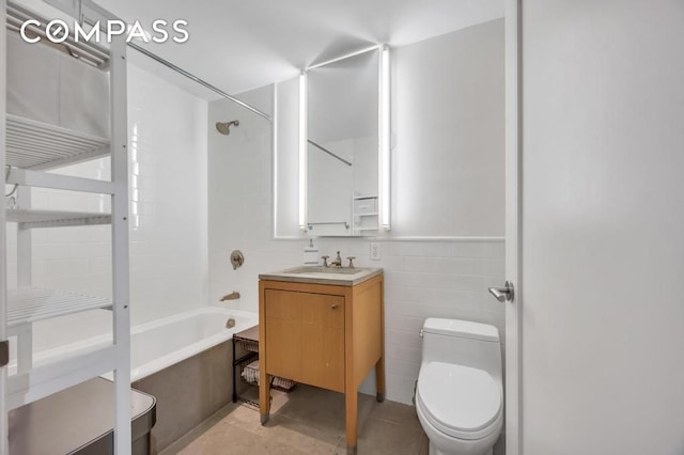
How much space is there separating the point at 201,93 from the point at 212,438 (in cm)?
273

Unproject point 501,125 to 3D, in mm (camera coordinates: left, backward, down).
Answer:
(-964, -1657, -615)

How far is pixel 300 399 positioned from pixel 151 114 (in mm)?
2557

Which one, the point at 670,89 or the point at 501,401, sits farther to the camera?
the point at 501,401

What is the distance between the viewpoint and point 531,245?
0.73 m

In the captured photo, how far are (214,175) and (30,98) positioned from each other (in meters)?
2.05

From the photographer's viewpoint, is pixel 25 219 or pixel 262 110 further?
pixel 262 110

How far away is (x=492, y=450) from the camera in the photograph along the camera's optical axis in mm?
1452

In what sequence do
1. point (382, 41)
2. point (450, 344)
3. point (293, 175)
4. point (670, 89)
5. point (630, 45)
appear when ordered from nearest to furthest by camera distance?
point (670, 89) < point (630, 45) < point (450, 344) < point (382, 41) < point (293, 175)

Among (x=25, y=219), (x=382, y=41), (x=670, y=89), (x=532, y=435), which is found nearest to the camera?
(x=670, y=89)

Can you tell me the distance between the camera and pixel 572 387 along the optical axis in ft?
1.69

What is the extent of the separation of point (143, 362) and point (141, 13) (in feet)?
7.74

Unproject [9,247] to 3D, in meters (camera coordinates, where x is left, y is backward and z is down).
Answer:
(1.89, -1.56, 0.11)

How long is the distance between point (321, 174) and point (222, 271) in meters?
1.38

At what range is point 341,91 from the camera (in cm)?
208

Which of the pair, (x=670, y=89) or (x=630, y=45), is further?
(x=630, y=45)

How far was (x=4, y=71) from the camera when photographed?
585 mm

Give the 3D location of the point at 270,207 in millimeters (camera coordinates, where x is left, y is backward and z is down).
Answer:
(619, -2393, -172)

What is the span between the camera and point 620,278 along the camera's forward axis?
1.34ft

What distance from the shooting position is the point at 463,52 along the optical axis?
1.76 metres

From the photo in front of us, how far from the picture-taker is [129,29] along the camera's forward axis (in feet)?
5.93

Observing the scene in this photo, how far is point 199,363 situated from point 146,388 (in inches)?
12.2

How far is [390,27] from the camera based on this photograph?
1.75m
